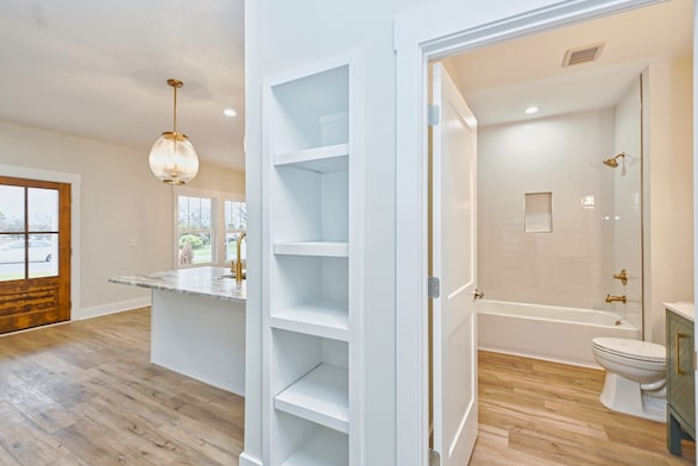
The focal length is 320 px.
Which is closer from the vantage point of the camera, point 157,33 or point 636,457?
point 636,457

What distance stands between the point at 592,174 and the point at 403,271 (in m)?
3.40

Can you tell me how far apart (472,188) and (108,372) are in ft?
11.2

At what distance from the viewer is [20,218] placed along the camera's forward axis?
13.2 ft

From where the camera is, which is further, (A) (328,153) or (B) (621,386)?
(B) (621,386)

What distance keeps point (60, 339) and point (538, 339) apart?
17.3 ft

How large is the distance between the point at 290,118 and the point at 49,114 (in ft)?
12.7

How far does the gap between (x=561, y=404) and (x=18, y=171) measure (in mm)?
6239

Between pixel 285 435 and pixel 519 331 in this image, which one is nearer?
pixel 285 435

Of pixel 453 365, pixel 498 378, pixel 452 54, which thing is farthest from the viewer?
pixel 498 378

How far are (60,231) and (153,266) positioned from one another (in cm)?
139

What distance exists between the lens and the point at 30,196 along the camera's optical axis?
4.12m

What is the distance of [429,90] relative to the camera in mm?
1335

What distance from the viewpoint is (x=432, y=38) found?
3.79ft

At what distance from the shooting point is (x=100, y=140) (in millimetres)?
4742

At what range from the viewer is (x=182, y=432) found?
6.61ft

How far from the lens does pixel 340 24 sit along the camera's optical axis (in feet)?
4.41

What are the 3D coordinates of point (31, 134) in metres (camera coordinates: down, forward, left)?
(-1.25, 4.15, 4.07)

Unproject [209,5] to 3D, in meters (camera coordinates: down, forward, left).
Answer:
(-1.37, 1.94, 0.84)

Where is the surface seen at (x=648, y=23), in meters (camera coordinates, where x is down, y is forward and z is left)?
(-1.29, 1.93, -1.84)

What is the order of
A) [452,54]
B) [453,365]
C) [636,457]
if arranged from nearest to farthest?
[452,54]
[453,365]
[636,457]

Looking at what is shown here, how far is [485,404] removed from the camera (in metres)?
2.28

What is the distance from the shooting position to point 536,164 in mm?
3676
